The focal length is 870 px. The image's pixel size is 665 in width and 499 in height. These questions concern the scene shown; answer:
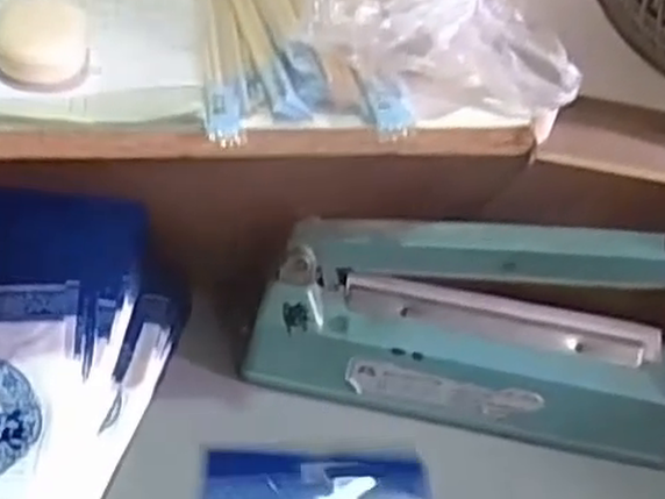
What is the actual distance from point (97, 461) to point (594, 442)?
343 millimetres

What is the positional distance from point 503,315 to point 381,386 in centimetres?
9.6

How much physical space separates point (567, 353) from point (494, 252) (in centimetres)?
8.8

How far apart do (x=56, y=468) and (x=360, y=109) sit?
0.956 feet

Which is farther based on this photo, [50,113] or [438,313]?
[438,313]

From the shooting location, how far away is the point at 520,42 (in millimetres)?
581

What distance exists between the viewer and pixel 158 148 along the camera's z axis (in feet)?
1.699

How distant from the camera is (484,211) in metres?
0.617

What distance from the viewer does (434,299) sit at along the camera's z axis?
604 millimetres

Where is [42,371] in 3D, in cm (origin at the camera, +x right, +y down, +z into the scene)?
(-19.6, 8.2, 56.6)

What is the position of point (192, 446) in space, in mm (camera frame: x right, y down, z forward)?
(-95, 134, 577)

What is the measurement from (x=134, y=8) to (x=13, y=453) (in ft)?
1.061

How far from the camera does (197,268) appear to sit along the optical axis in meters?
0.714

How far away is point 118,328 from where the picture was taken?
616 mm

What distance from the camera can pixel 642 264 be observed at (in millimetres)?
558

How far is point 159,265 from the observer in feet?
2.231

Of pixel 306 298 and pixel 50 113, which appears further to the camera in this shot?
pixel 306 298

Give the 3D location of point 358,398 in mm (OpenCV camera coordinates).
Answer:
(19, 108, 628)

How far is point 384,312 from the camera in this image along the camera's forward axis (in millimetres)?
606

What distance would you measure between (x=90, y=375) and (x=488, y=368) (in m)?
0.276
